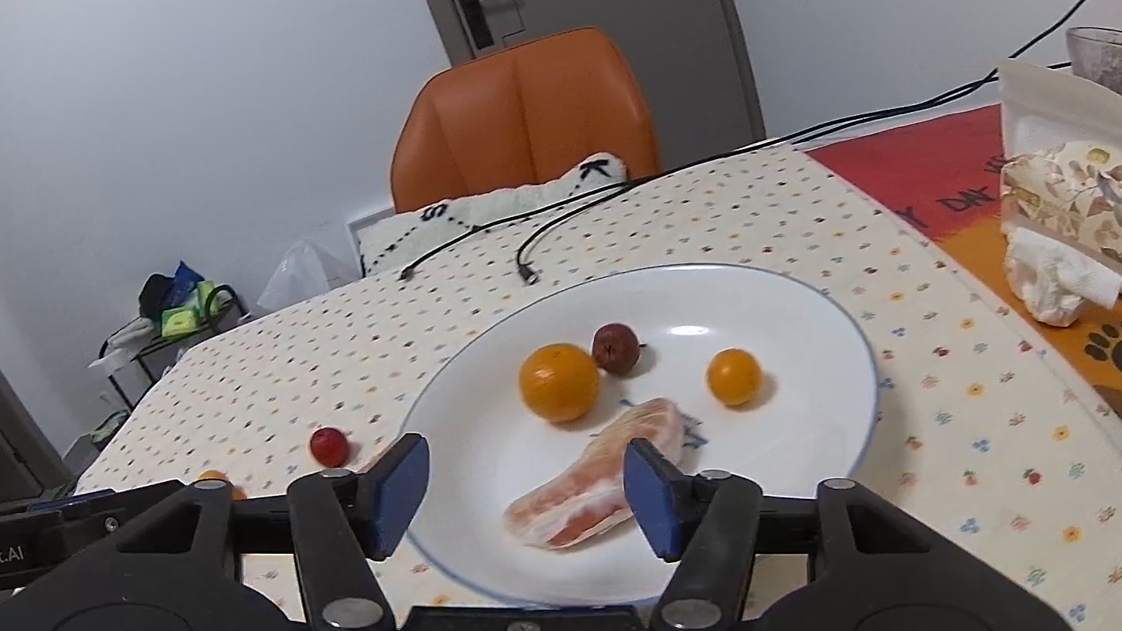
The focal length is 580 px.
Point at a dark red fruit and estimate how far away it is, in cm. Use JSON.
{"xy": [616, 347], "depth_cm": 28.2}
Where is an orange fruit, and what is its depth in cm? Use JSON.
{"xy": [560, 383], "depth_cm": 26.7}
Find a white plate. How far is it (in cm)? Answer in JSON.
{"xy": [805, 432], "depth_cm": 20.9}
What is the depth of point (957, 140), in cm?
41.8
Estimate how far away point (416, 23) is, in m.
1.565
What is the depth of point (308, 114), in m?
1.667
